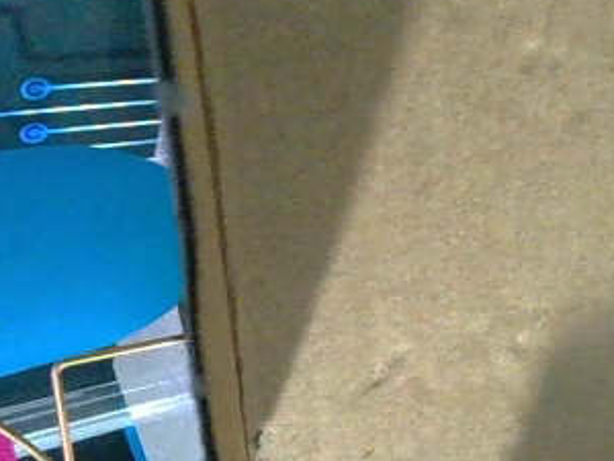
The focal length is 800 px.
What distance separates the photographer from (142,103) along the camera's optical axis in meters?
0.527

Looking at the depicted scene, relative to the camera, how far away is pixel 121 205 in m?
0.282

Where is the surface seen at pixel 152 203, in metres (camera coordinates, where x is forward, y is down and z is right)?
(0.293, -0.009, -0.057)

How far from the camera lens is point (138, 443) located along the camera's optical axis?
810 mm

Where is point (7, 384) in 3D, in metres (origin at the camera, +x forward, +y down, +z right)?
(0.731, 0.145, -0.284)

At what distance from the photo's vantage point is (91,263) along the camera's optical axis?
27.1cm

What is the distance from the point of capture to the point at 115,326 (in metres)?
0.288

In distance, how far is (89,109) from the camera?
1.673ft

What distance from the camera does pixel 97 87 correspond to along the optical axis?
0.500m

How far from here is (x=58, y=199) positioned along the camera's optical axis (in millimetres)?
268

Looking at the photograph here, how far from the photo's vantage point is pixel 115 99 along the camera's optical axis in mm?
513

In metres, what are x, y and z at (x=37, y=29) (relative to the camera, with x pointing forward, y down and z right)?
(0.448, -0.111, -0.150)
